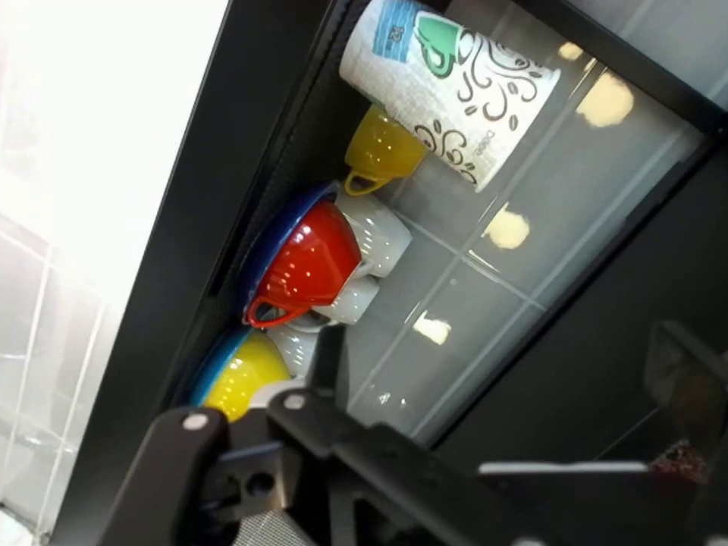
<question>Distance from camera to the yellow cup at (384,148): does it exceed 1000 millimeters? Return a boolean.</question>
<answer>false</answer>
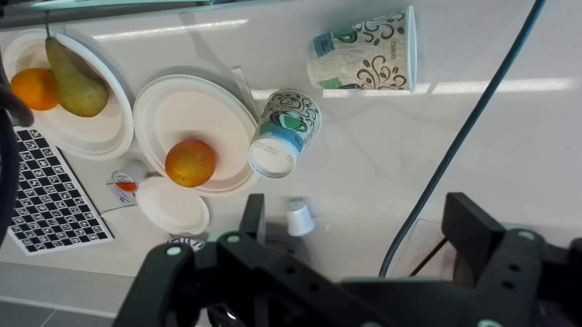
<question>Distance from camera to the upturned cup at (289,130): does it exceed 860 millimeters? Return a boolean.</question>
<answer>false</answer>
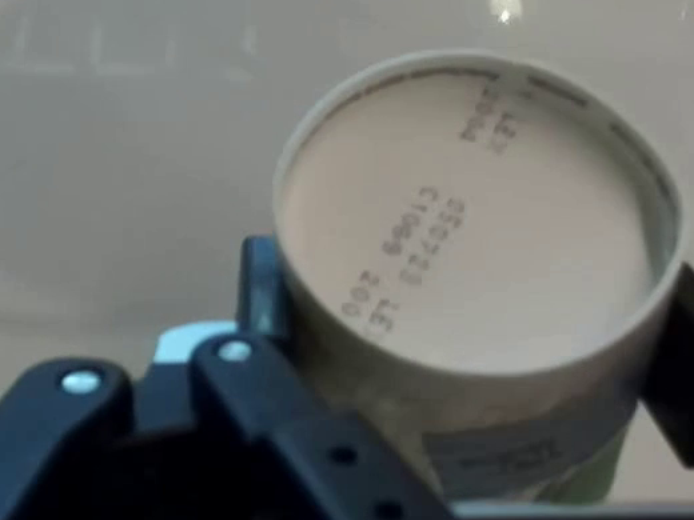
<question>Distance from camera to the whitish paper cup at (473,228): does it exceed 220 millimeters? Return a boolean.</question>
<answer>false</answer>
